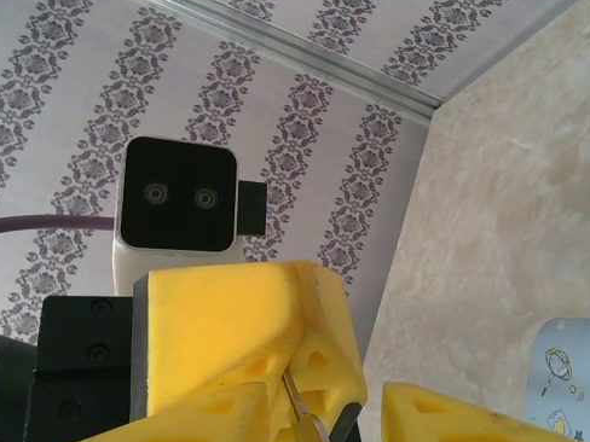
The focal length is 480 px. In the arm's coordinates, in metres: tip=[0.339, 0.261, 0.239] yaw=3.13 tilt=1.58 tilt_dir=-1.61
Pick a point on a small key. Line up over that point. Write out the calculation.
Small key: pixel (299, 406)
Going straight down, the gripper lands at: (326, 405)
Error right in the picture ≈ -0.007 m
Error up in the picture ≈ 0.005 m
Picture right, in the arm's axes = (cos(yaw), sin(yaw)) = (cos(3.13), sin(3.13)) = (-1.000, 0.012)
Picture up, in the arm's axes = (-sin(yaw), cos(yaw)) = (-0.012, -1.000)
Move = error right * picture right + error up * picture up = -0.007 * (-1.000, 0.012) + 0.005 * (-0.012, -1.000) = (0.007, -0.005) m
New position = tip + move = (0.339, 0.261) + (0.007, -0.005) = (0.346, 0.256) m
Length of the move = sqrt(0.007^2 + (-0.005)^2) = 0.009 m
Lined up before the move (within 0.02 m)? 0.009 < 0.02, so yes
